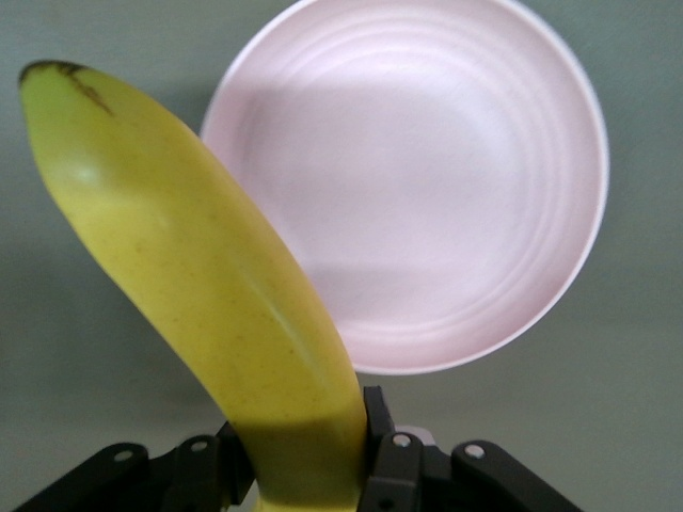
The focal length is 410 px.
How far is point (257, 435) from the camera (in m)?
0.108
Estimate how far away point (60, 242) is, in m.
0.259
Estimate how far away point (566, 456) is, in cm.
28.0
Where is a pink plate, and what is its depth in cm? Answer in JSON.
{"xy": [418, 141], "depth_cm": 20.6}
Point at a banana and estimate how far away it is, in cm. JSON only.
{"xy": [145, 196], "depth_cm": 8.3}
